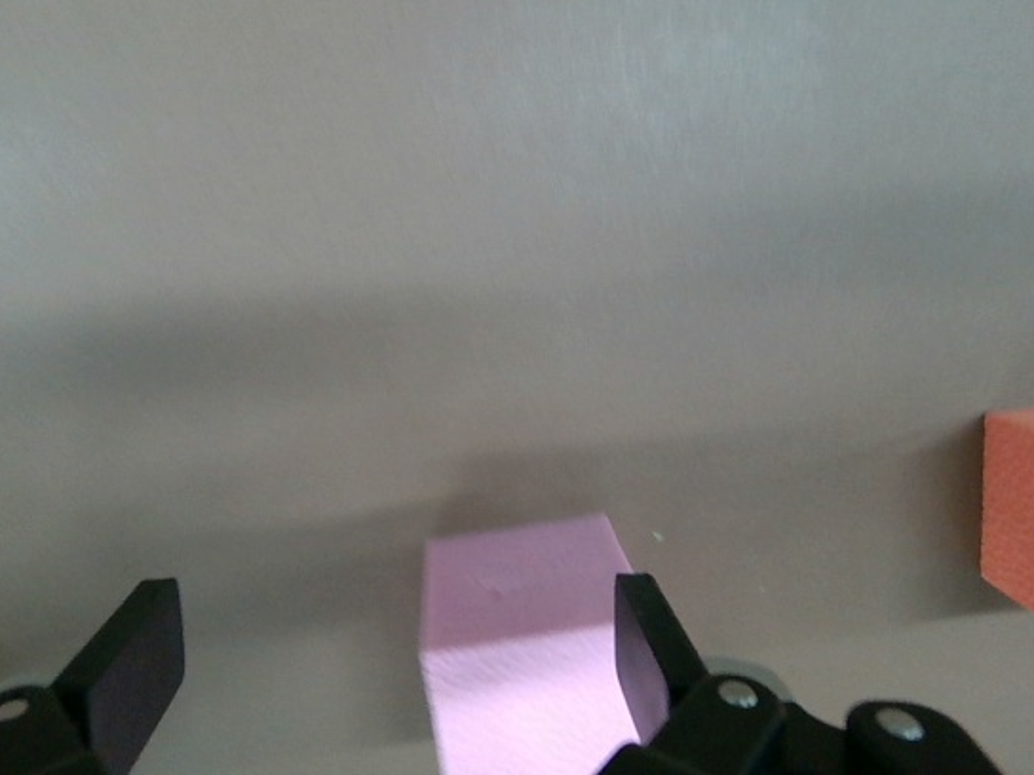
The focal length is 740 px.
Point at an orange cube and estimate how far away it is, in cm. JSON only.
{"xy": [1023, 510], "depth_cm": 22.3}
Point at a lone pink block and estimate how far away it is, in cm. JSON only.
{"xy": [523, 646], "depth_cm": 18.6}
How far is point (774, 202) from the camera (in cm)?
22.7
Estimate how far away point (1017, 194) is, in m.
0.227
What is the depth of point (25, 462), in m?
0.235
